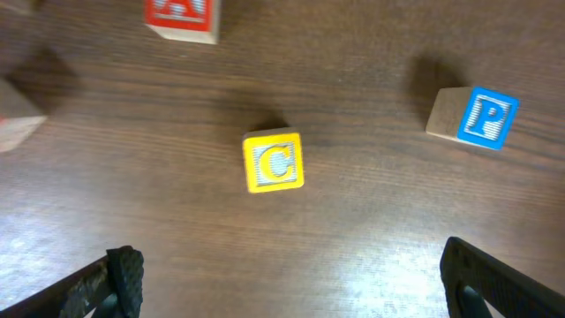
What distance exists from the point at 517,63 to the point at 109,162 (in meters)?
0.27

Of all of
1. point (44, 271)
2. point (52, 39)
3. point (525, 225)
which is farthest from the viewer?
point (525, 225)

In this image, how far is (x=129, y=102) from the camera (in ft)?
0.56

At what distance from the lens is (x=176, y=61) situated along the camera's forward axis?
0.554 ft

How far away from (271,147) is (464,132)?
4.43 inches

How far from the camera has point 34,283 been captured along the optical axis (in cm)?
18.5

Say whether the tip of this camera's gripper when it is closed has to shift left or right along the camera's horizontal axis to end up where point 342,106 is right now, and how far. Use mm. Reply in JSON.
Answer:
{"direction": "right", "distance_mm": 39}

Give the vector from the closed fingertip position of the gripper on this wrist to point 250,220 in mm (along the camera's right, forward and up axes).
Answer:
(-21, 97, -7)

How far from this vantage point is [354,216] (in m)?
0.20

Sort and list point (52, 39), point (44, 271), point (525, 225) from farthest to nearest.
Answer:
point (525, 225), point (44, 271), point (52, 39)

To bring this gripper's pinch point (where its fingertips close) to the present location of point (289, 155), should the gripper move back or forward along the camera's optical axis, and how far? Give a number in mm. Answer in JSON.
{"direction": "forward", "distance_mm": 60}

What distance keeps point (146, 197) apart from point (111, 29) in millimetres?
101

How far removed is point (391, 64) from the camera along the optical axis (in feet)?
0.60

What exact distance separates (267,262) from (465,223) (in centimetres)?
14.9

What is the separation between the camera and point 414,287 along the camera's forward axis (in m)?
0.22

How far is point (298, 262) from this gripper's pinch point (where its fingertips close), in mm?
114

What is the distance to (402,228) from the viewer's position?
0.674 ft

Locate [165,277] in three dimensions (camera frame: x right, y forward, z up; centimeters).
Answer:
(-8.0, 19.4, -8.0)

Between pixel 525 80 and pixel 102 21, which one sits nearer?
pixel 102 21

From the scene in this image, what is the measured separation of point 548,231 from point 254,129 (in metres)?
0.24

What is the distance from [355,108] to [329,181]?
51mm

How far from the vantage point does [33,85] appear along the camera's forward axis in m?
0.16

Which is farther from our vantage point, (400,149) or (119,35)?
(400,149)

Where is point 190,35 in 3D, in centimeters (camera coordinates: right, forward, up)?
(-4.9, 15.1, 6.5)

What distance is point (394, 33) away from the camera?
0.587ft

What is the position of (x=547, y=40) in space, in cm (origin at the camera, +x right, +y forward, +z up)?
(17.7, 19.0, 8.0)

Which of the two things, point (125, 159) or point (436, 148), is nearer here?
point (125, 159)
